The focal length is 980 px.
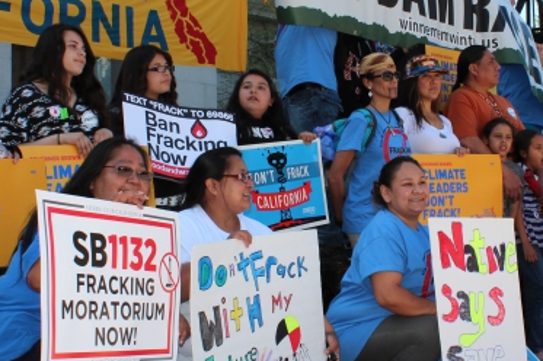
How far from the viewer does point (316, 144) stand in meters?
6.48

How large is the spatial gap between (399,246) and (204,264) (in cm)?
118

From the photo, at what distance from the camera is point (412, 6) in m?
8.63

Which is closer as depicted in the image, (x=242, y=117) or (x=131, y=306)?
(x=131, y=306)

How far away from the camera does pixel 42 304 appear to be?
3.56 metres

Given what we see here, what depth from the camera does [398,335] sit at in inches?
193

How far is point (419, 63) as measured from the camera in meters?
6.78

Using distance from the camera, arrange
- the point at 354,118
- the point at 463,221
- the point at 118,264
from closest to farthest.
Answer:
1. the point at 118,264
2. the point at 463,221
3. the point at 354,118

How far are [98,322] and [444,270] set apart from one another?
182 cm

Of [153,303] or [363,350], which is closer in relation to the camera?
[153,303]

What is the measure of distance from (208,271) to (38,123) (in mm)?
1717

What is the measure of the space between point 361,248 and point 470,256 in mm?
560

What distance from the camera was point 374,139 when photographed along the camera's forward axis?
652cm

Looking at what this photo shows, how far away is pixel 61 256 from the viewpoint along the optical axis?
3633 millimetres

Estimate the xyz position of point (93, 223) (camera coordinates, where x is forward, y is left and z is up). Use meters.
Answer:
(3.76, 0.67, -0.16)

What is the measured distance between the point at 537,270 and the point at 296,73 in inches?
91.4

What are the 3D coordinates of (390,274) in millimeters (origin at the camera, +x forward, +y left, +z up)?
(4838, -594, -466)

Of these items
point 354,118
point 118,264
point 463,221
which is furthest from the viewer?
point 354,118

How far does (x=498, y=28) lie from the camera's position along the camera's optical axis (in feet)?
31.2

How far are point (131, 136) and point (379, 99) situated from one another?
179 cm

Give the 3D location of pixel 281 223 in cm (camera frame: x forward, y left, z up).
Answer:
(636, -7, -28)

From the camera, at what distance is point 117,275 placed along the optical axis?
383cm

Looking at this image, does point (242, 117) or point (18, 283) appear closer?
point (18, 283)
